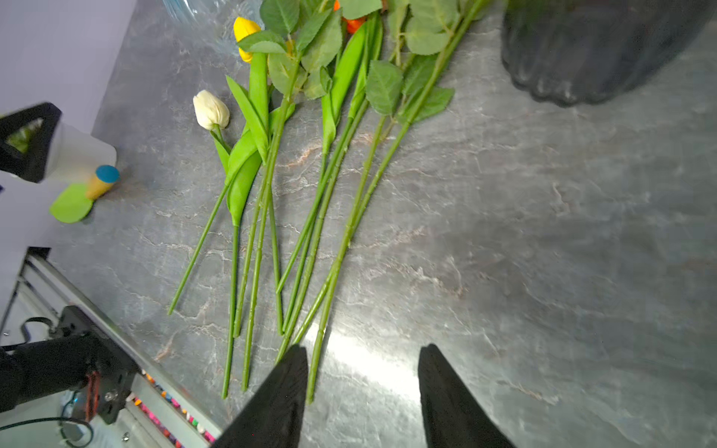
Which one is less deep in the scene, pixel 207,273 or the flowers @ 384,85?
flowers @ 384,85
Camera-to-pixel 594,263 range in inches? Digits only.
6.5
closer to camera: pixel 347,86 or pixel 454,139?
pixel 454,139
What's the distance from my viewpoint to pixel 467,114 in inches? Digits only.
8.3
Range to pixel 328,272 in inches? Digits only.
9.3
